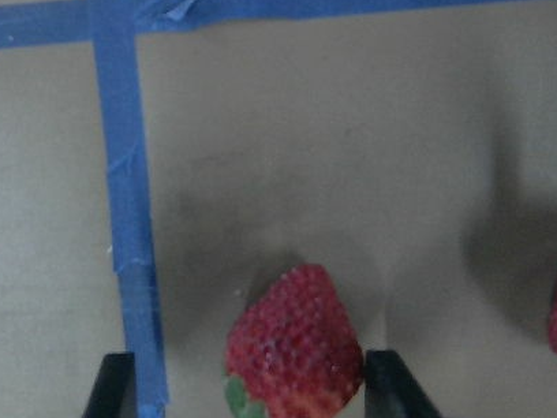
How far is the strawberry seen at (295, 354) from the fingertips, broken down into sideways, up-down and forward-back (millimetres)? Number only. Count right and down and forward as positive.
(9, -16, -18)
